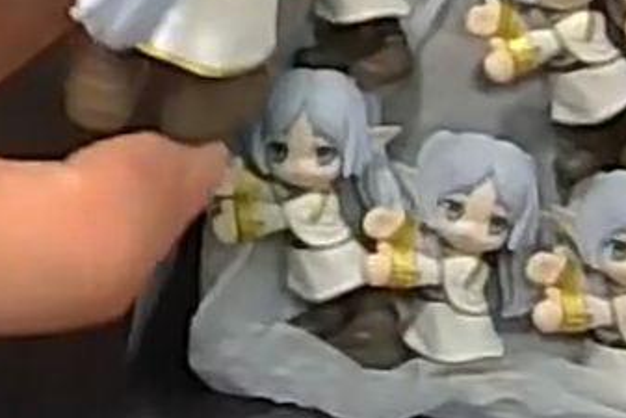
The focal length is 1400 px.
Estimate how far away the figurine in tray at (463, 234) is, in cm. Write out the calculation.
Edge pixels: (448, 130), (448, 367)
Actual size: about 5.3 cm
Size in pixels = 367 - 130 = 237 px
Depth = focal length * actual size / size in pixels = 1400 * 5.3 / 237 = 31.3 cm
